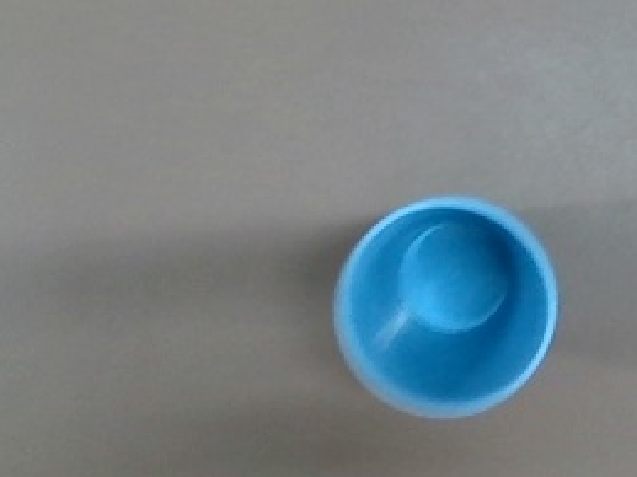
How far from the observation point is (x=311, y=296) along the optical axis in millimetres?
471

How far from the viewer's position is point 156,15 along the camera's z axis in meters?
0.473

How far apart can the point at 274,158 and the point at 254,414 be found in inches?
5.02

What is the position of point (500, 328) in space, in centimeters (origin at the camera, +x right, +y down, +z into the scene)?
(8.2, 4.0, 42.1)

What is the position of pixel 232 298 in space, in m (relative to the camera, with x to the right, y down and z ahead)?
(-0.041, 0.030, 0.477)

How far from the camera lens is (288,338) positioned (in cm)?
47.4

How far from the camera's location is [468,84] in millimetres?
450

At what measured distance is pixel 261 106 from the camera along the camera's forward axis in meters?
0.468

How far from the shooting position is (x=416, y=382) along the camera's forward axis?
38.1cm

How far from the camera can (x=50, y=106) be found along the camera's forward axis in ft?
1.591

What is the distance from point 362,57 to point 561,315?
15.6 cm

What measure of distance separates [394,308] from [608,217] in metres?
0.111

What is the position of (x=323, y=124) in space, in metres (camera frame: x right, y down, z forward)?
(0.003, -0.055, 0.463)

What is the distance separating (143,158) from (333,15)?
11.5cm

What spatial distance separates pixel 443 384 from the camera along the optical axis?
384mm

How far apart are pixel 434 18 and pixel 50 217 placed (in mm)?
212

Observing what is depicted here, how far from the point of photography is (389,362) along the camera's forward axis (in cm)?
39.4
